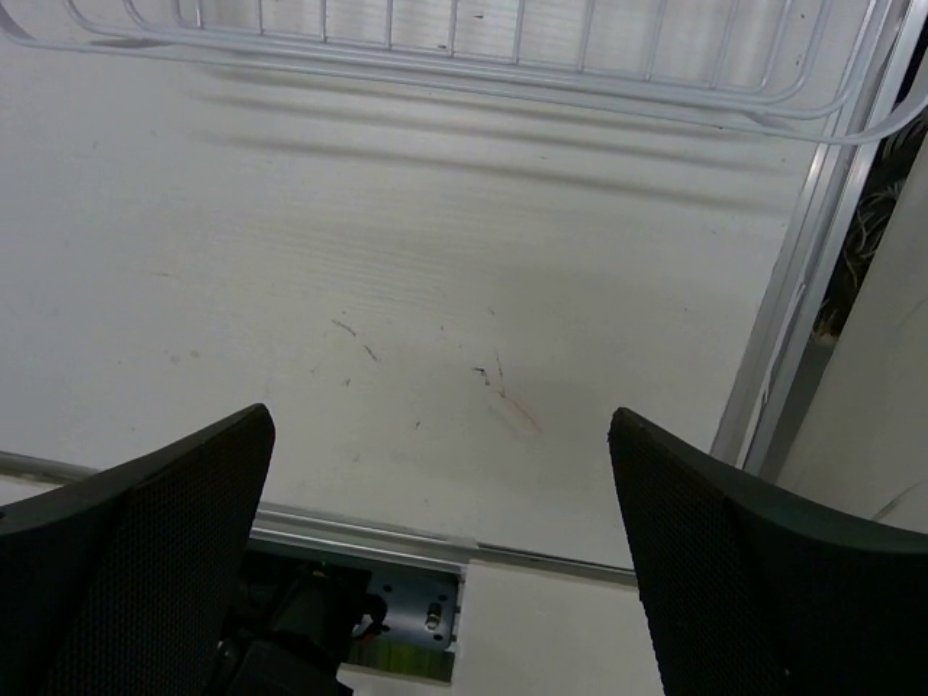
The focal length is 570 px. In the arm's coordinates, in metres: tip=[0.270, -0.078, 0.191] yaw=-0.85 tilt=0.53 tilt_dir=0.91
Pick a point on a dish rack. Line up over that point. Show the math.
Dish rack: at (751, 65)
Spot straight below the gripper: (489, 269)
Error right in the image ≈ 0.122 m
Error up in the image ≈ 0.103 m
Image right, in the arm's axes = (cos(yaw), sin(yaw)) = (cos(-0.85), sin(-0.85)) = (0.660, -0.751)
Image up, in the arm's axes = (-sin(yaw), cos(yaw)) = (0.751, 0.660)
Move = error right × image right + error up × image up = 0.122 × (0.660, -0.751) + 0.103 × (0.751, 0.660) = (0.158, -0.024) m
Goal = tip + move = (0.270, -0.078) + (0.158, -0.024) = (0.428, -0.102) m
Distance to move = √(0.158² + (-0.024)²) = 0.160 m
Lined up before moving (within 0.02 m)? 0.160 ≥ 0.02, so no
